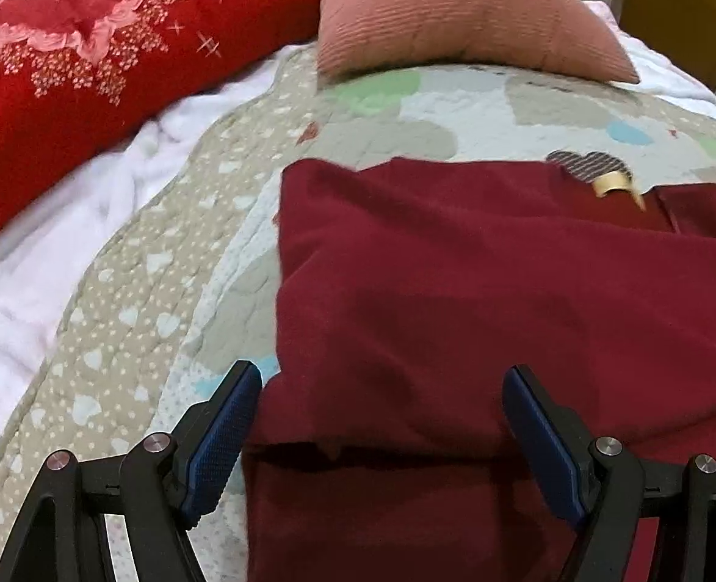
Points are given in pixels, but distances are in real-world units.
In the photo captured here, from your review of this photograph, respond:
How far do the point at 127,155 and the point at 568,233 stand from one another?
35.9 centimetres

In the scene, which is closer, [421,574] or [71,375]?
[421,574]

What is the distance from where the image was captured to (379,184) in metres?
0.191

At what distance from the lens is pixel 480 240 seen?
0.168 m

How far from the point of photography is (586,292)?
0.143 metres

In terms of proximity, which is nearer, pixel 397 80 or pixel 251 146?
pixel 251 146

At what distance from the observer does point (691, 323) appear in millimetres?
126

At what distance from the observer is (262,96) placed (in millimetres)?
340

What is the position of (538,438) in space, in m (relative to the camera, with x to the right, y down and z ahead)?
(0.045, 0.038, 0.083)

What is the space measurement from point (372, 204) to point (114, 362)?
0.518 ft

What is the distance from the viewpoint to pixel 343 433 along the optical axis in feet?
0.395

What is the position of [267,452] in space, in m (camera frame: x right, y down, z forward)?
(-0.035, 0.060, 0.130)

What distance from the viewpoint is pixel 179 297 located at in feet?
0.626

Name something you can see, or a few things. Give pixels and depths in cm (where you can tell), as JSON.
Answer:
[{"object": "tan neck label", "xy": [614, 183], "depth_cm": 20.3}, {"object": "red duvet", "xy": [50, 83]}, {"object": "white blanket", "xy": [5, 304]}, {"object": "dark red sweater", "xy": [507, 291], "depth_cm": 14.7}, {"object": "patchwork quilt", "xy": [152, 304], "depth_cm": 18.8}, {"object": "pink cushion", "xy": [447, 12], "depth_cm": 29.6}]

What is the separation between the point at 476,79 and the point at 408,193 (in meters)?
0.232

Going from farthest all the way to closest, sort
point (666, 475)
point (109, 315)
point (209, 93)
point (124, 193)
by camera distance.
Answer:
point (209, 93) → point (124, 193) → point (109, 315) → point (666, 475)

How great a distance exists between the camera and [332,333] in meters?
0.136

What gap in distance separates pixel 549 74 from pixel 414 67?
180 mm
